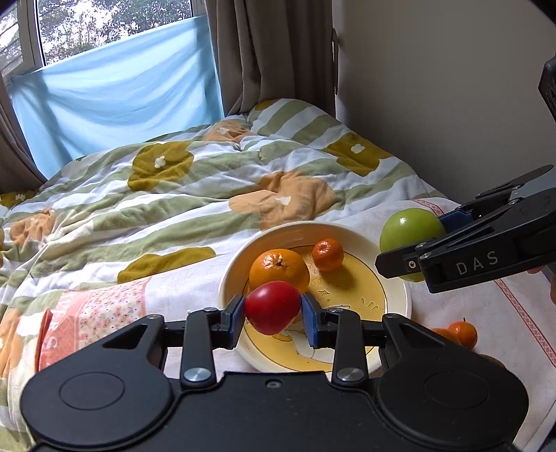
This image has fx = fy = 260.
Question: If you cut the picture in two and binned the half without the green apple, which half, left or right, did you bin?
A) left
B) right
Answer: A

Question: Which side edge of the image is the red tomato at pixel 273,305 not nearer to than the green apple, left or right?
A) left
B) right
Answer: B

